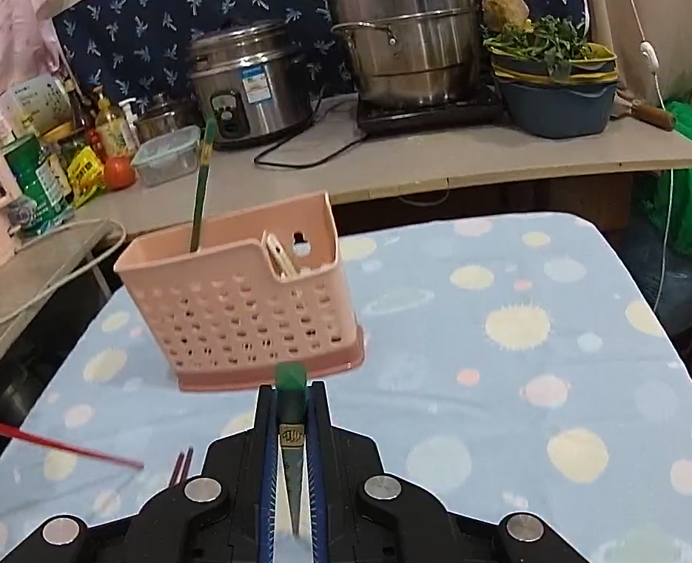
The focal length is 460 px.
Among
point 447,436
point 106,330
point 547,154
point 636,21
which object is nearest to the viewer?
point 447,436

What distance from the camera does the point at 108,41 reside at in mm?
1053

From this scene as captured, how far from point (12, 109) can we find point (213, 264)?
3.426 feet

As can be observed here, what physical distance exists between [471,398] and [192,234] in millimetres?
275

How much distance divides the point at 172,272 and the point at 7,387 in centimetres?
49.1

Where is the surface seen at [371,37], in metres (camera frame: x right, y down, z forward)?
(0.054, -0.426, 0.725)

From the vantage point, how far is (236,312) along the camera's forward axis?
36.6 cm

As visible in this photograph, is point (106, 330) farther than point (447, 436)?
Yes

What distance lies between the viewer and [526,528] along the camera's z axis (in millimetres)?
63

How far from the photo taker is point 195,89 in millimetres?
888

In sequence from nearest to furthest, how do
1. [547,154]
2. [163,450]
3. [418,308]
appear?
[163,450] < [418,308] < [547,154]

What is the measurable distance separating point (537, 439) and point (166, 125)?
3.539 feet

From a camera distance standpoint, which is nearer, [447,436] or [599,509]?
[599,509]

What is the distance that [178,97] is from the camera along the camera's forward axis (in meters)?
1.195

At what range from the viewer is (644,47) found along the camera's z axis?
65.4cm

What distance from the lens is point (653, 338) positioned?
34.8 cm

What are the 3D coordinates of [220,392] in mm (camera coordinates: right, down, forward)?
(-117, 105, 414)

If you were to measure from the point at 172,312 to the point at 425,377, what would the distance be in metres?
0.221

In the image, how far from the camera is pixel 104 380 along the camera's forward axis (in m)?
0.461

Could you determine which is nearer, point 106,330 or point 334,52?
point 106,330

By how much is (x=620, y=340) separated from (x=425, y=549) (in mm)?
379

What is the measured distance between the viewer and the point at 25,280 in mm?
579

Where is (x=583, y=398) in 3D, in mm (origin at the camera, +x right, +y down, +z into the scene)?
(189, 89, 318)
